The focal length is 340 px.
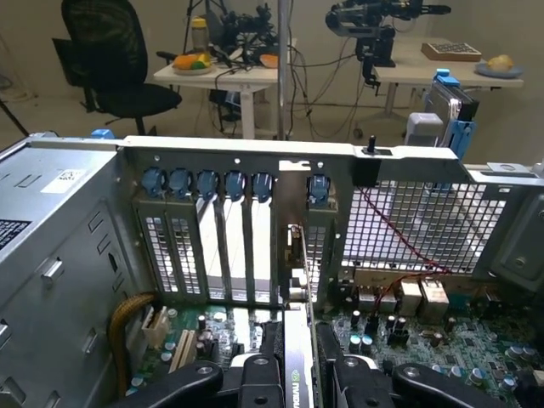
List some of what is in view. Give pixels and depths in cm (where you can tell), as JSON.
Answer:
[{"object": "motherboard", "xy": [407, 345], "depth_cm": 26.9}, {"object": "gpu", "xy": [294, 385]}, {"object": "bracket", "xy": [292, 221]}]

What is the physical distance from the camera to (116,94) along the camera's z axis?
2.251 metres

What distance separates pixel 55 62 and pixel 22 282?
3923 millimetres

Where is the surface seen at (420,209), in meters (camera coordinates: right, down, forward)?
(0.112, 0.001, 0.249)

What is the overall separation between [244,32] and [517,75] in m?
1.542

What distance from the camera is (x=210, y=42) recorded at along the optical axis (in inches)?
69.47

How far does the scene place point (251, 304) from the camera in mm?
298

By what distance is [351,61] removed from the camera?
2.660 m

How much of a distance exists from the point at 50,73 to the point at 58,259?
13.036 ft

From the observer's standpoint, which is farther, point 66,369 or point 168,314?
point 168,314

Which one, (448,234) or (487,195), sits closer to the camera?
(487,195)

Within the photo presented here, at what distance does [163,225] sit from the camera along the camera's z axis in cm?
25.1

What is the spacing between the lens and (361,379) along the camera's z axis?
94mm

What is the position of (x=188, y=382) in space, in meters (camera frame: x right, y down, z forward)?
(-0.023, 0.048, 0.092)

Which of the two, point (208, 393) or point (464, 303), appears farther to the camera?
point (464, 303)

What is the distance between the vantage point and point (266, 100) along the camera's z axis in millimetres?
2813

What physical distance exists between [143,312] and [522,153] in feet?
6.516

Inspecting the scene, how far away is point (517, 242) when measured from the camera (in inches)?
9.69
